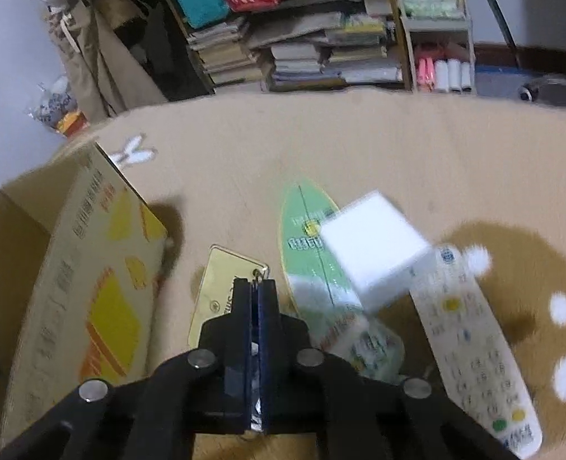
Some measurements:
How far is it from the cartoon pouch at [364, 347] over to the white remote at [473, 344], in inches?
around 2.4 inches
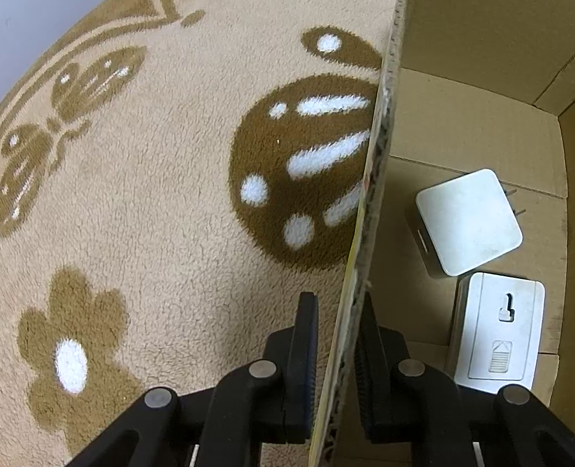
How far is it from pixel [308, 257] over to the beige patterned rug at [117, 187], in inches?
around 5.0 inches
